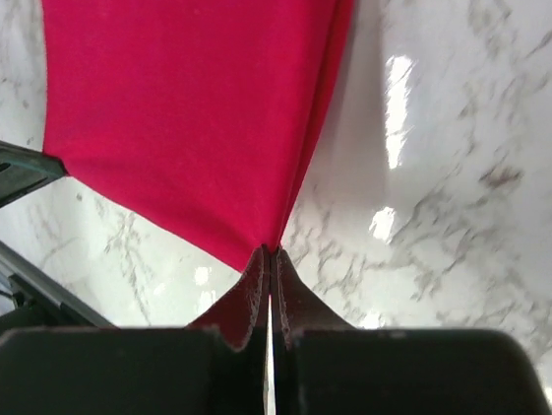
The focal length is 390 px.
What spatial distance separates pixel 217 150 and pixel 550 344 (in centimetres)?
16.9

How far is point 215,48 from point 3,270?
2.004 feet

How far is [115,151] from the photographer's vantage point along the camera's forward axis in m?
0.256

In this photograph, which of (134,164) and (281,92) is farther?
(134,164)

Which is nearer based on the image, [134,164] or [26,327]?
[134,164]

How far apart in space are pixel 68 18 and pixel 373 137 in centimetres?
22.5

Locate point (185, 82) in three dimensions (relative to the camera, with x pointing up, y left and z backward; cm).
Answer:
(6.7, 4.8, -20.5)

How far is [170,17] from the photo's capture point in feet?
0.643

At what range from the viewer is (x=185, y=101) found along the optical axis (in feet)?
0.685

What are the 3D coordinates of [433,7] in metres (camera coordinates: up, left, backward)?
(0.068, -0.054, -0.130)

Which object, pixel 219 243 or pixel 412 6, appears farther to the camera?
pixel 219 243

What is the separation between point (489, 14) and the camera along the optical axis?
4.77 inches

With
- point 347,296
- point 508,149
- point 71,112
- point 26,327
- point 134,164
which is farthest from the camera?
point 26,327

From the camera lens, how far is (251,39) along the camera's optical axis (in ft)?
0.559

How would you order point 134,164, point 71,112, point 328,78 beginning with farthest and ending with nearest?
point 71,112 > point 134,164 > point 328,78

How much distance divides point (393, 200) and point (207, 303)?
0.166m

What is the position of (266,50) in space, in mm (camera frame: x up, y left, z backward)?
(68, 4, -167)

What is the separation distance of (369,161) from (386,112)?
0.021 meters

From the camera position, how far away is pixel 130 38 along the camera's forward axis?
0.222 meters

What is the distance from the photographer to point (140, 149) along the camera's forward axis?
0.243 meters

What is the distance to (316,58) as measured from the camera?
0.504ft

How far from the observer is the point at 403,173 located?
15.5 centimetres

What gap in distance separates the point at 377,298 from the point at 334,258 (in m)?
0.028
